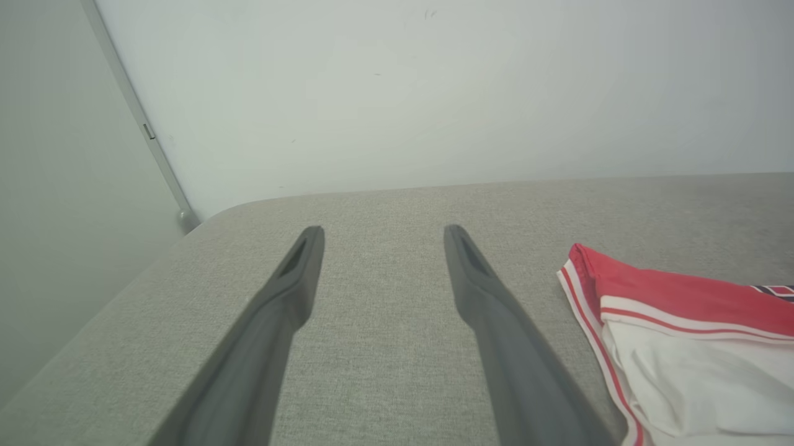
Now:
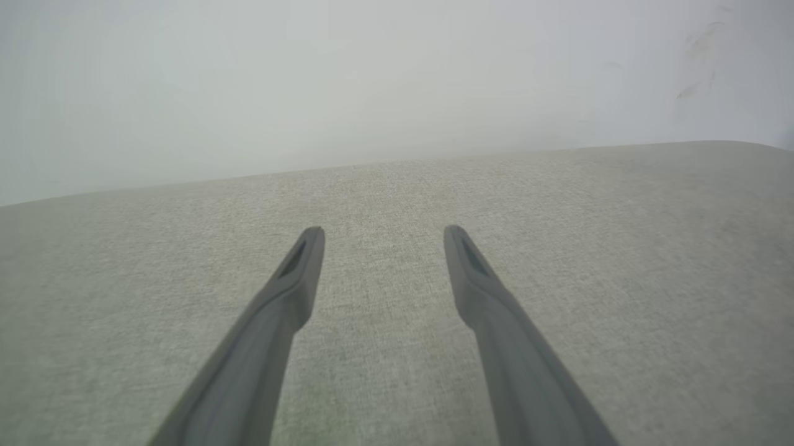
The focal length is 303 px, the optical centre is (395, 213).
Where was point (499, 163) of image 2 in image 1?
[594, 183]
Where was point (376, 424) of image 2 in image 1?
[516, 283]
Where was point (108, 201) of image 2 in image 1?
[351, 196]
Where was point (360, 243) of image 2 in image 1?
[499, 222]
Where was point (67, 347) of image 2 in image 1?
[377, 251]
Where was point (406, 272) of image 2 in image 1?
[527, 236]
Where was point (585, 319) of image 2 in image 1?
[626, 262]
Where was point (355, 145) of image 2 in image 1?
[480, 168]
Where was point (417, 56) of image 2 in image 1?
[533, 103]
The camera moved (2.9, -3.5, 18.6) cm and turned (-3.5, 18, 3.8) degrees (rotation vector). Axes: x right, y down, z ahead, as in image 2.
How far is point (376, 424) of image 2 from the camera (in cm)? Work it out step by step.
Match in image 1: (516, 283)
Lens distortion: small
With the camera's turn undone = (516, 283) rotated by (3.5, -18, -3.8) degrees = (418, 255)
Shift in y = 255 - 424 = -169 px
Pixels from centre = 255 - 213 = 42 px
Depth = (focal length · move down - pixels from centre · move ahead) / shift = (303 · (-3.5) - 42 · 18.6) / (-169) = (-1060.5 - 781.2) / (-169) = -1841.7 / (-169) = 10.9 cm
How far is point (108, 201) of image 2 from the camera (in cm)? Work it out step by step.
Match in image 1: (351, 196)
Lens distortion: too large to triangulate
Depth ≈ 25.4 cm
